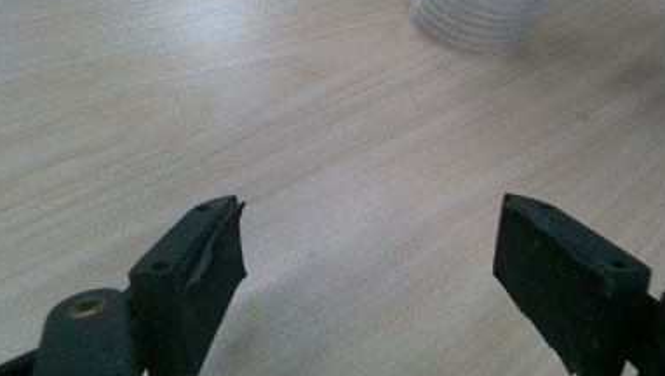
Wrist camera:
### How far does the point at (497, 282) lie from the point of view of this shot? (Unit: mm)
About 148 millimeters

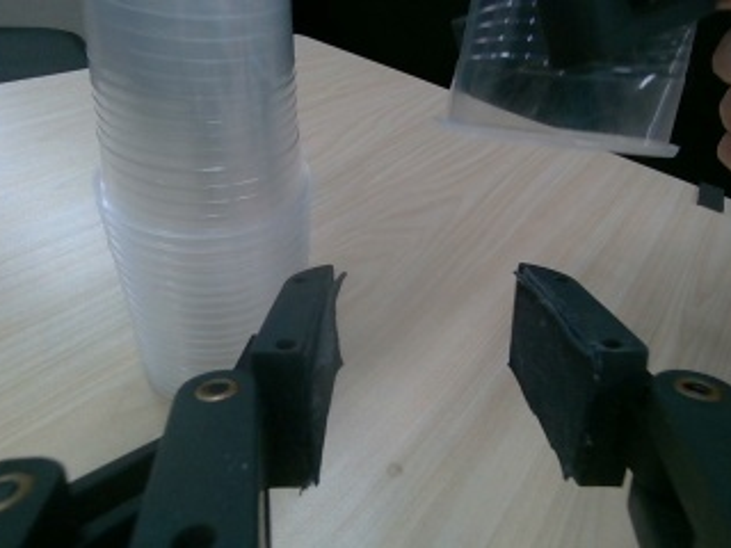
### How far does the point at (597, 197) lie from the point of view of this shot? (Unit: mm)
About 392 millimeters

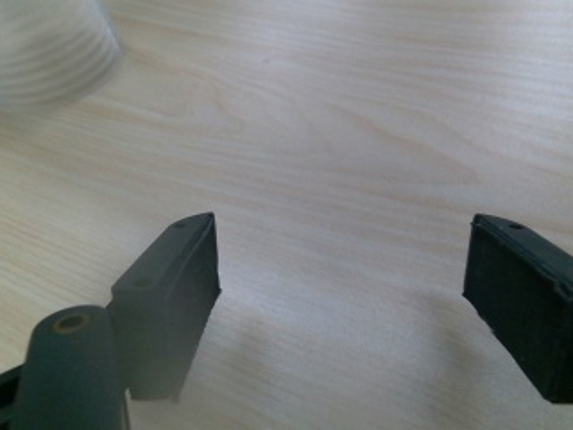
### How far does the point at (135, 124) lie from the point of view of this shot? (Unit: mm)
About 173 millimeters

